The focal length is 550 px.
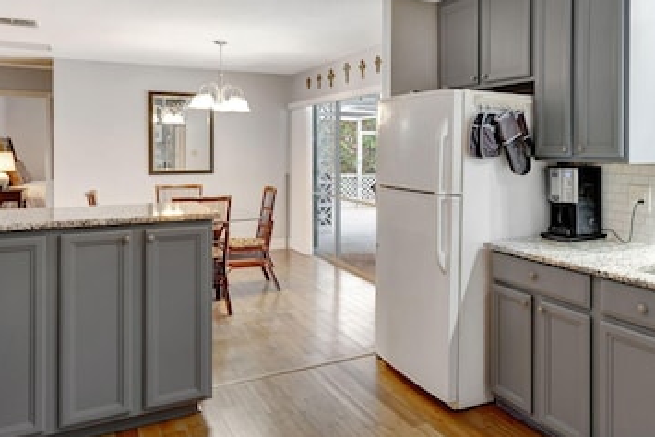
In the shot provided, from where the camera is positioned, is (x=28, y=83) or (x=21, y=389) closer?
(x=21, y=389)

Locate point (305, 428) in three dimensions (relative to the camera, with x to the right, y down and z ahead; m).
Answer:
(-0.09, 1.04, 2.94)

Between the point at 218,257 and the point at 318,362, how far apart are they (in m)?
1.69

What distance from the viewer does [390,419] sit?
298 cm

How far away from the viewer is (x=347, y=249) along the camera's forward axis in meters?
7.12

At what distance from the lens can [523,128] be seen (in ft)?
9.42

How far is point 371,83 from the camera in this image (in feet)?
17.6

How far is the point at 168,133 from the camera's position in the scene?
7059mm

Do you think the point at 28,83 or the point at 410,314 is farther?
the point at 28,83

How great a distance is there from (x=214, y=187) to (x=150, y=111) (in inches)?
48.1

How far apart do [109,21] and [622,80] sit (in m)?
3.92

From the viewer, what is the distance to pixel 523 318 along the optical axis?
8.92 feet

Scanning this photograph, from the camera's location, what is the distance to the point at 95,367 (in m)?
2.90

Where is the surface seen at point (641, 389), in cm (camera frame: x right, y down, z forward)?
(123, 67, 211)

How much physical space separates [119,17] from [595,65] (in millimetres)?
3597

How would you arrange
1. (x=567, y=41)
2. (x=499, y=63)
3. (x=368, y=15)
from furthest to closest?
1. (x=368, y=15)
2. (x=499, y=63)
3. (x=567, y=41)

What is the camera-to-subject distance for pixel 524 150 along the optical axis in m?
2.89

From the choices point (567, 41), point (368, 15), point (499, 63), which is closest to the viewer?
point (567, 41)

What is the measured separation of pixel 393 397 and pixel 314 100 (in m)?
4.22

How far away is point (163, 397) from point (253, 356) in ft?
3.11

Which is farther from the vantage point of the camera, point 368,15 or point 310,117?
point 310,117

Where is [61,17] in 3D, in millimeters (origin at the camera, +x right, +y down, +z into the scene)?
(-2059, -1597, 4466)

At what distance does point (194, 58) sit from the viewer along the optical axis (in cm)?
625
